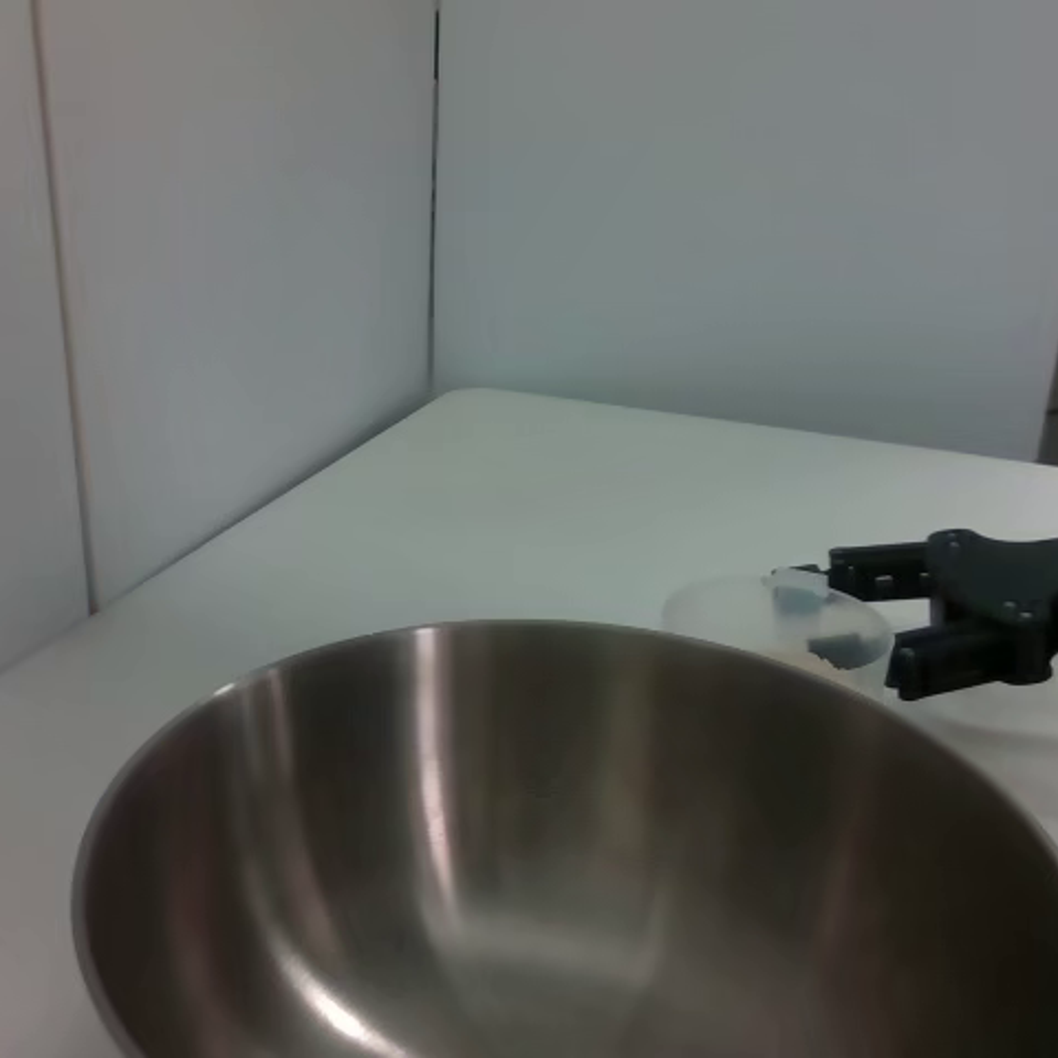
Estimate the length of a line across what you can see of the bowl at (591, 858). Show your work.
Real size: about 21.8 cm
Edges: (84, 839), (1045, 839)
Size in pixels = 1045 - 84 = 961 px
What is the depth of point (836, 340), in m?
0.84
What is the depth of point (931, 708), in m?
0.53
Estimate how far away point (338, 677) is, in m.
0.40
